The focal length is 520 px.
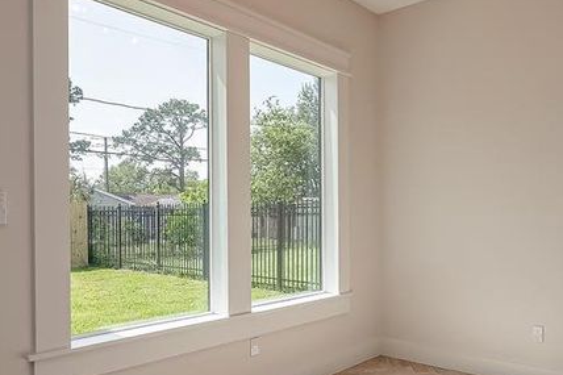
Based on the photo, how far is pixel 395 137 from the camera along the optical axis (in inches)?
179

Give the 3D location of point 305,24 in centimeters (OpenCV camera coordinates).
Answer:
(22, -123, 405)

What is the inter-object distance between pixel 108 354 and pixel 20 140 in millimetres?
1117

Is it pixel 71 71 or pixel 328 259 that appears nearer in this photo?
pixel 71 71

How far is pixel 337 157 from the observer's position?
14.1 feet

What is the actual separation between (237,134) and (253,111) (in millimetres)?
393

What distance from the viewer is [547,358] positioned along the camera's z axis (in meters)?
3.38

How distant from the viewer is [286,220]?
403cm

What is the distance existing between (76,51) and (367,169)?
2.44m

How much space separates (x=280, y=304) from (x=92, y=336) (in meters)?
1.31

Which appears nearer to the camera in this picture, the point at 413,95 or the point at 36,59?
the point at 36,59

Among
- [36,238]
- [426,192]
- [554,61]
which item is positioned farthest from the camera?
[426,192]

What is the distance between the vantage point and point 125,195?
123 inches

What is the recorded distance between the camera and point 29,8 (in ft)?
8.83

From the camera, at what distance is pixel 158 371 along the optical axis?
3035 mm

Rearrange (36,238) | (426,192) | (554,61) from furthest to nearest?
(426,192), (554,61), (36,238)

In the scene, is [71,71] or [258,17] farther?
[258,17]

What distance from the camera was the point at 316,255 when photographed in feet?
14.0

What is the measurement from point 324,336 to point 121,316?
163 centimetres

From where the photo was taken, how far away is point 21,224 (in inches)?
103

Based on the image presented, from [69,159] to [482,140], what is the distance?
2813 mm

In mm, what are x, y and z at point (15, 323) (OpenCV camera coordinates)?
(-1154, 619, 2562)

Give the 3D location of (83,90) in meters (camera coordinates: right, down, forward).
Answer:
(-0.98, -0.49, 2.99)
